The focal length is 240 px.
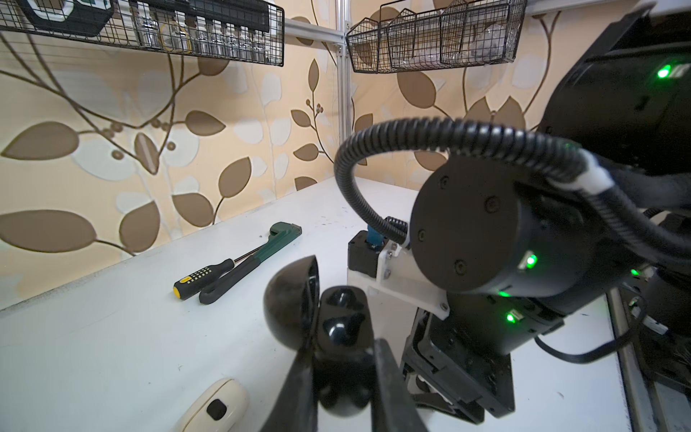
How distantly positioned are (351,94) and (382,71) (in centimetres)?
18.4

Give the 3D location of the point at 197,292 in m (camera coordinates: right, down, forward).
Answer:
(-0.229, 0.111, 0.372)

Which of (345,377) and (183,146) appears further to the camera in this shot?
(183,146)

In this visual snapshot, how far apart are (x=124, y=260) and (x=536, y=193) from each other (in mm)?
637

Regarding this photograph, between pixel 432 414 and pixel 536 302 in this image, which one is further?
pixel 432 414

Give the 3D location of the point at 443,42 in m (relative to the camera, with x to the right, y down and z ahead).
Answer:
(0.224, -0.365, 0.546)

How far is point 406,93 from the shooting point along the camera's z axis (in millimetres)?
733

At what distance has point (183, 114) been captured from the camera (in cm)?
51.1

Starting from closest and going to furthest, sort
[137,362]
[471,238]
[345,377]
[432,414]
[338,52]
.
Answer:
[345,377], [471,238], [432,414], [137,362], [338,52]

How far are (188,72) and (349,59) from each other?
50.3 cm

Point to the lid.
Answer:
[292,302]

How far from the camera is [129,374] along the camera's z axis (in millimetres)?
274

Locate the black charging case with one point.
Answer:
[342, 321]

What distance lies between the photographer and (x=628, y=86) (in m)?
0.12

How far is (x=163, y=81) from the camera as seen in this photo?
18.65 inches

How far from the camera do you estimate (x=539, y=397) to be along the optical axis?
244 mm

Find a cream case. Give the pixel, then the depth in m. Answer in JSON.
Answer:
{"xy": [202, 408], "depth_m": 0.221}

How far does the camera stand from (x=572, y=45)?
49.0 centimetres

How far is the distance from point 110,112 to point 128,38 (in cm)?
17.1

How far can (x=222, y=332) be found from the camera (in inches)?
12.57
